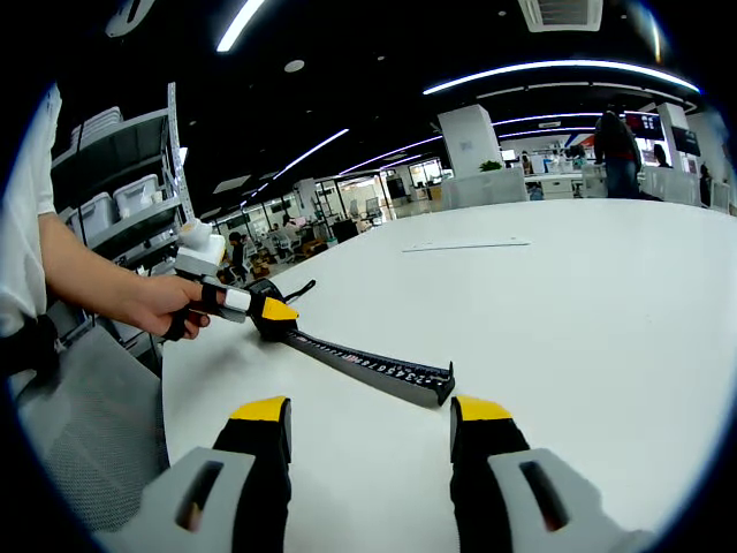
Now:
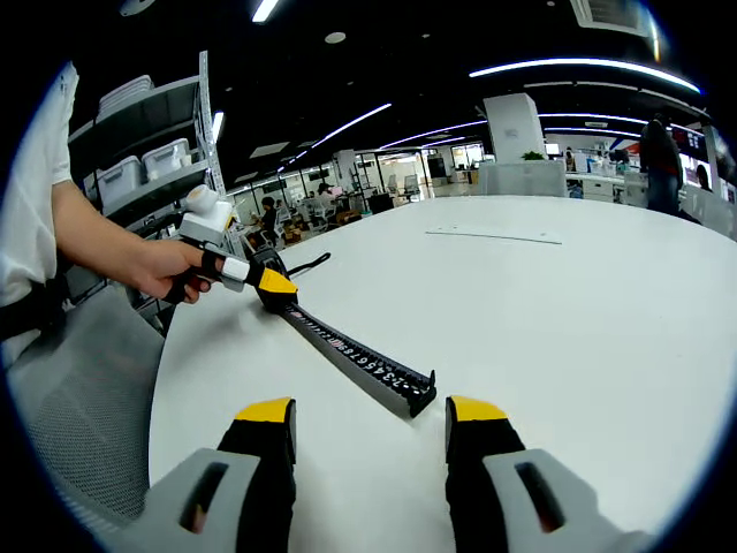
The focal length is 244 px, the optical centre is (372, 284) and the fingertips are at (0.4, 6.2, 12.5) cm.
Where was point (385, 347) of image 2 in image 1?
[396, 354]
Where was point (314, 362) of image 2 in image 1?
[332, 379]
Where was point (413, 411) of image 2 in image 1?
[440, 400]
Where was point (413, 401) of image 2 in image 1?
[440, 391]
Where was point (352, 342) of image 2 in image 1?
[367, 355]
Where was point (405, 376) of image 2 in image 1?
[425, 373]
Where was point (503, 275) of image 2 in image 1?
[484, 279]
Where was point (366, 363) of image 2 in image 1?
[386, 370]
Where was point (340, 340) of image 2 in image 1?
[353, 355]
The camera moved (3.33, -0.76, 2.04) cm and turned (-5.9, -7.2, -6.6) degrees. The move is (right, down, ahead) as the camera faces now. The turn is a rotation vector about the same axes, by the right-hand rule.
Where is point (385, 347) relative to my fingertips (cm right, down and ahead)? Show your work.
Same point in image 1: (396, 354)
Lens distortion: small
With the camera's turn undone = (396, 354) rotated by (5.9, 7.2, 6.6) degrees = (420, 333)
Parallax in x = 420 − 385 = 35 px
Pixels from centre = 420 − 372 = 48 px
Depth = (focal length × move right − pixels from centre × move ahead) / parallax = (244 × 3.33 − 48 × 2.04) / 35 = (812.52 − 97.92) / 35 = 714.6 / 35 = 20.4 cm
Right of the camera = (x − centre x) × depth / focal length = (385 − 372) × 20.4 / 244 = 1.1 cm
Down from the camera = (y − centre y) × depth / focal length = (347 − 284) × 20.4 / 244 = 5.3 cm
Offset = (right, down, depth) − fingertips = (1.1, 5.3, 20.4) − (0.4, 6.2, 12.5) = (0.7, -0.9, 7.9) cm
Between the fingers? no
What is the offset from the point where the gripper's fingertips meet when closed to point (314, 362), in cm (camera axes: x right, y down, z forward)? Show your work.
Same point in image 1: (332, 379)
Lens distortion: small
With the camera's turn undone = (332, 379) rotated by (5.9, 7.2, 6.6) degrees = (355, 347)
Parallax in x = 355 − 314 = 41 px
Pixels from centre = 355 − 372 = -17 px
Depth = (focal length × move right − pixels from centre × move ahead) / parallax = (244 × 3.33 − (-17) × 2.04) / 41 = (812.52 − (-34.68)) / 41 = 847.2 / 41 = 20.7 cm
Right of the camera ≈ -5.2 cm
Down from the camera ≈ 7.0 cm
Offset = (right, down, depth) − fingertips = (-5.2, 7.0, 20.7) − (0.4, 6.2, 12.5) = (-5.6, 0.8, 8.2) cm
Between the fingers? no
